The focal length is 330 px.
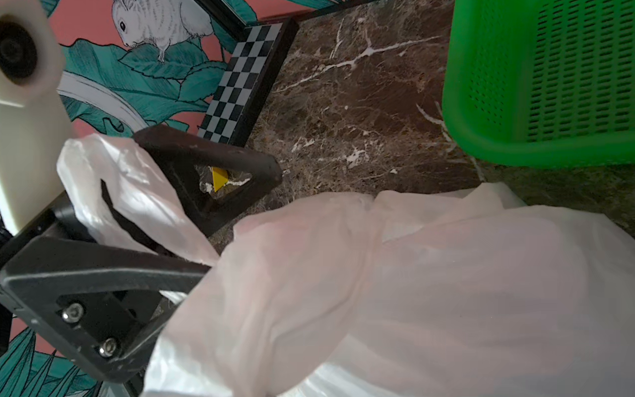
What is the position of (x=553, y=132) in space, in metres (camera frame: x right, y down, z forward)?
(0.215, -0.056, 0.372)

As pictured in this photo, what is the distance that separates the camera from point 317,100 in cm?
57.4

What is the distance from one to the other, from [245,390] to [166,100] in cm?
74.2

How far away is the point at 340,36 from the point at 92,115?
477 mm

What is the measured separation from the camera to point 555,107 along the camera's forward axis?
1.247ft

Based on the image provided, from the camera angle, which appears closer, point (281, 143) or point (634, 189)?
point (634, 189)

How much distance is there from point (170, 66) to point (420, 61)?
0.51m

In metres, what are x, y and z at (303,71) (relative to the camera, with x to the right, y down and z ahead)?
(-0.031, -0.209, 0.617)

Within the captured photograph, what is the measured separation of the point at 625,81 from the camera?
358 mm

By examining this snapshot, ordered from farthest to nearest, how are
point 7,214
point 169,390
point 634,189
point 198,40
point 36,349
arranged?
point 198,40 > point 36,349 > point 634,189 > point 7,214 > point 169,390

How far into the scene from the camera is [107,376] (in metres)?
0.12

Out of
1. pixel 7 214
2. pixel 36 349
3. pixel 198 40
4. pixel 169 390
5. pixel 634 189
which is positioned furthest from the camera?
pixel 198 40

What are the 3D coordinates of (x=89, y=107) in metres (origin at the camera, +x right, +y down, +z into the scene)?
(-0.437, -0.163, 0.576)

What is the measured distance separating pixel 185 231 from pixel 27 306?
0.201ft

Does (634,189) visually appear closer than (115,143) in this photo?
No

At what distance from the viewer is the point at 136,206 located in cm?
12.0

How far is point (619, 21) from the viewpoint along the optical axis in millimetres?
379

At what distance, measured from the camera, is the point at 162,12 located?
66.9 cm

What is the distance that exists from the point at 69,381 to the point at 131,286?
2.568 ft

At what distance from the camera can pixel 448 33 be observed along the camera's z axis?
48.0 cm

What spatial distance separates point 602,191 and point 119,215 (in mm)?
384

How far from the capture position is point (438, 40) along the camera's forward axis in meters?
0.48

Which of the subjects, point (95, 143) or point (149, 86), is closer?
point (95, 143)
